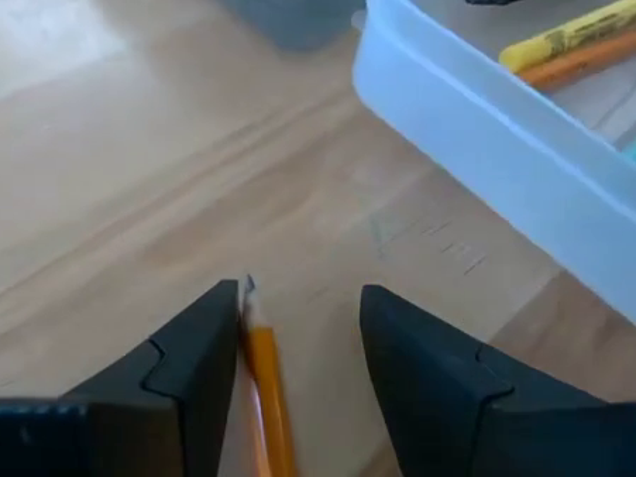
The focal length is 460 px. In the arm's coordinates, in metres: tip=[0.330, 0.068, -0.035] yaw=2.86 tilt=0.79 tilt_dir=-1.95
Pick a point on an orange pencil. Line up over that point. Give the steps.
Orange pencil: pixel (261, 381)
Spot straight below the gripper: (298, 321)
Offset right in the image ≈ -0.010 m
Offset up in the image ≈ -0.016 m
Image right, in the arm's axes = (cos(yaw), sin(yaw)) = (cos(2.86), sin(2.86)) = (-0.961, 0.278)
Image up, in the arm's axes = (-sin(yaw), cos(yaw)) = (-0.278, -0.961)
Move = offset right × image right + offset up × image up = -0.010 × (-0.961, 0.278) + (-0.016) × (-0.278, -0.961) = (0.014, 0.013) m
Goal = tip + move = (0.330, 0.068) + (0.014, 0.013) = (0.344, 0.081) m
Distance to move = √(0.014² + 0.013²) = 0.019 m
Lined up already (within 0.02 m)? 0.019 < 0.02, so yes
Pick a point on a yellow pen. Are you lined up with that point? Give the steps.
Yellow pen: pixel (600, 24)
Spot straight below the gripper: (298, 321)
Offset right in the image ≈ 0.105 m
Offset up in the image ≈ 0.101 m
Image right, in the arm's axes = (cos(yaw), sin(yaw)) = (cos(2.86), sin(2.86)) = (-0.961, 0.278)
Image up, in the arm's axes = (-sin(yaw), cos(yaw)) = (-0.278, -0.961)
Move = offset right × image right + offset up × image up = 0.105 × (-0.961, 0.278) + 0.101 × (-0.278, -0.961) = (-0.129, -0.068) m
Goal = tip + move = (0.330, 0.068) + (-0.129, -0.068) = (0.201, 0.000) m
Distance to move = √((-0.129)² + (-0.068)²) = 0.146 m
Lined up (within 0.02 m)? 0.146 ≥ 0.02, so no
